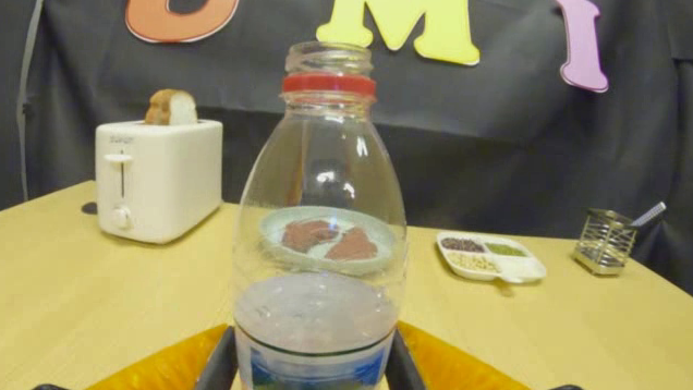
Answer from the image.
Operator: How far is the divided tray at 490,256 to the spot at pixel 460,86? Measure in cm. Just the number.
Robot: 38.8
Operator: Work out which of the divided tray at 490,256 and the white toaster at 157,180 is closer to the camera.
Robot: white toaster
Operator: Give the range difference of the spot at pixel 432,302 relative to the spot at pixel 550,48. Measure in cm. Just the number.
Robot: -29.0
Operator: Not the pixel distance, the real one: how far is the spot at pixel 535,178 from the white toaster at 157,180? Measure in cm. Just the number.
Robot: 72.2
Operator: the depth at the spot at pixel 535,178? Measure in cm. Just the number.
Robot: 71.2
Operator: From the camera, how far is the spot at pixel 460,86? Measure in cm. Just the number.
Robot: 65.6
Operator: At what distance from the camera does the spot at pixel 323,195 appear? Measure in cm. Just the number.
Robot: 9.9
